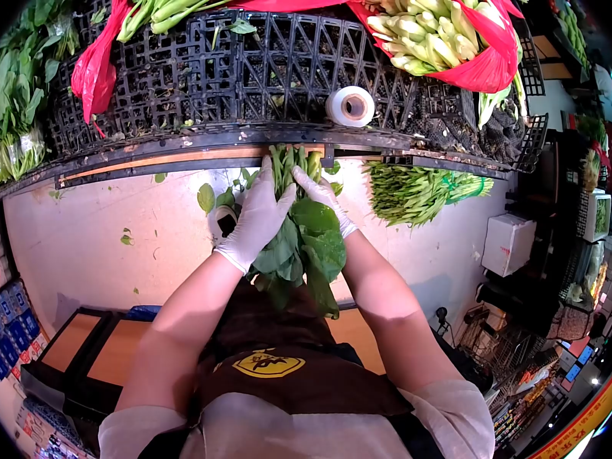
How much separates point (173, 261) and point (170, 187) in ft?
1.262

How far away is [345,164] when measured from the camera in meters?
1.161

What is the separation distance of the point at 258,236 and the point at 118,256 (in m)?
1.166

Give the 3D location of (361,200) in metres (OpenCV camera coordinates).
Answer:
(0.299, -0.157, 1.233)

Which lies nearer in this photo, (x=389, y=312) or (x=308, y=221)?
(x=389, y=312)

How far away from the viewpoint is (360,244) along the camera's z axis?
1.196 feet

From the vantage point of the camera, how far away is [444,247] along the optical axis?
147.8cm

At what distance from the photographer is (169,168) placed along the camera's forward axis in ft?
1.636

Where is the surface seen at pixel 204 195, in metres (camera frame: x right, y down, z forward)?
(-0.485, -0.165, 1.047)

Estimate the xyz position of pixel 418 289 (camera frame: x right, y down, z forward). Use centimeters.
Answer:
(86.5, 45.5, 161.6)

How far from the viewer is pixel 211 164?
1.708ft

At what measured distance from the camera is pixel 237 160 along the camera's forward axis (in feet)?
1.747

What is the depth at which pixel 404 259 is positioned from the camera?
1.438 m

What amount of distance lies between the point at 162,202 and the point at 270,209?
93.4 cm

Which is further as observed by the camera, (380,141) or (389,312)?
(380,141)

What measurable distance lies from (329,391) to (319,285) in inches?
7.18

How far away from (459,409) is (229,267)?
0.327 m

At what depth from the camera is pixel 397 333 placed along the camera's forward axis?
28.6 cm

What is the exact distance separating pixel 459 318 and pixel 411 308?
81.99 inches

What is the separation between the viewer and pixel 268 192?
34.0 cm
